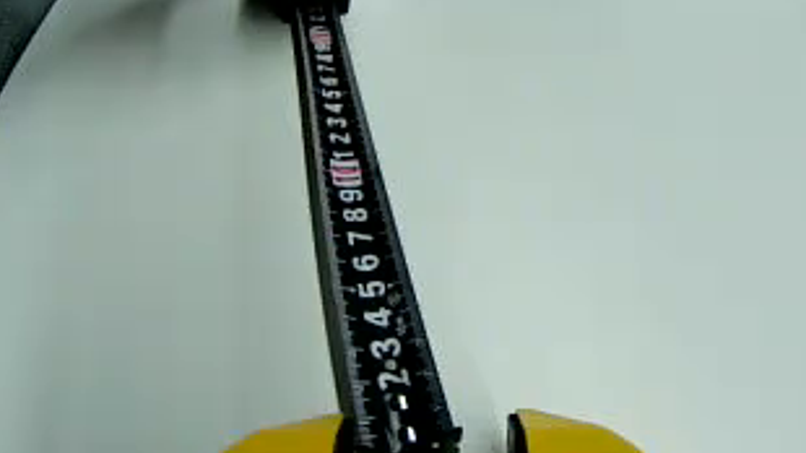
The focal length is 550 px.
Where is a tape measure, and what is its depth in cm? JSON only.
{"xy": [393, 404], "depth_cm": 12.8}
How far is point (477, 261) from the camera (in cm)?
17.6
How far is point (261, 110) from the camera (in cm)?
23.3
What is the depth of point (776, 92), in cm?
24.5
